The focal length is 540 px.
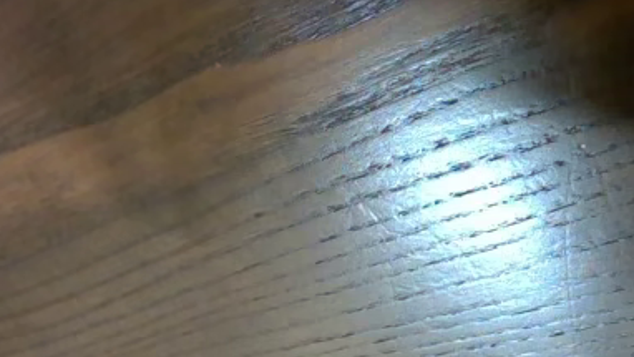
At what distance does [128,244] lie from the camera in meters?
0.121

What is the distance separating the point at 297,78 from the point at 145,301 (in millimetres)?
72

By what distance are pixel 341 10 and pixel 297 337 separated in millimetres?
75

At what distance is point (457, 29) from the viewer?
2.99 inches

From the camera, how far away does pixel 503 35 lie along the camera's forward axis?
75 millimetres

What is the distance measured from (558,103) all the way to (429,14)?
0.077 feet

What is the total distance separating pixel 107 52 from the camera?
0.096m

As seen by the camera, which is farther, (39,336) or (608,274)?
(39,336)

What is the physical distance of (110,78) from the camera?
9.9 centimetres

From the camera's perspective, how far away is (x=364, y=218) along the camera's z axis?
0.099 m

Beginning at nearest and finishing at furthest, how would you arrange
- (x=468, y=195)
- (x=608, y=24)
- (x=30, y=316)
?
(x=608, y=24)
(x=468, y=195)
(x=30, y=316)

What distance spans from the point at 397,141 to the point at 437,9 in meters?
0.022

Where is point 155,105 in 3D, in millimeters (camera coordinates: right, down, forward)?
(-28, -13, 99)

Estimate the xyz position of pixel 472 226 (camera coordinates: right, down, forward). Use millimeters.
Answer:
(28, 9, 93)

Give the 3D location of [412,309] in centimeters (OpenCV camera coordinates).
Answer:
(2.0, 2.7, 10.8)

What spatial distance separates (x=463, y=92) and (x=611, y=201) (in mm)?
31

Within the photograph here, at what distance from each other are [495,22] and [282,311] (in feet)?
0.248

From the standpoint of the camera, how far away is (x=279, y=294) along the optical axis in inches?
4.58

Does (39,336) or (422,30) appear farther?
(39,336)

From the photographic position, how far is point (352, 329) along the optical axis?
0.381 ft

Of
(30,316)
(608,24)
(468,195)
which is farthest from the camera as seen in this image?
(30,316)

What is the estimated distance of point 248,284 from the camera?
0.117m
